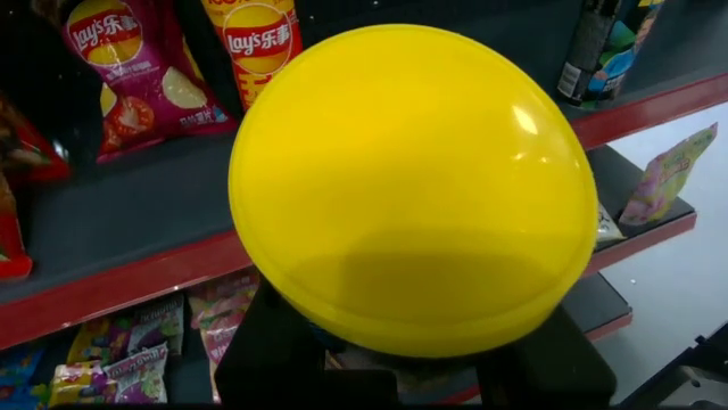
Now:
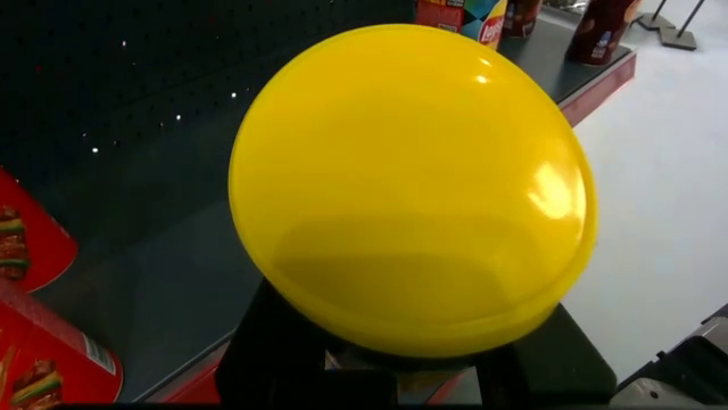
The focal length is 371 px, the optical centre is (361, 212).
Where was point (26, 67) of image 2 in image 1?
out of view
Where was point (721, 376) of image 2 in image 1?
out of view
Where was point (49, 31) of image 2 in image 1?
out of view
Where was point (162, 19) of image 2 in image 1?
out of view
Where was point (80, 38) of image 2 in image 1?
out of view
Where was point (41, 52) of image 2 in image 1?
out of view
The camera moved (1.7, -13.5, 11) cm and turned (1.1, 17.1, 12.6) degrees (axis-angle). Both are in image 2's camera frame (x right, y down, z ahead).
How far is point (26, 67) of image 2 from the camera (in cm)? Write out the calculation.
In image 1: out of view, so can't triangulate
Depth by eye ≈ 34.2 cm
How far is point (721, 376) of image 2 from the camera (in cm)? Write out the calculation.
In image 1: out of view, so can't triangulate
Depth by eye ≈ 40.6 cm
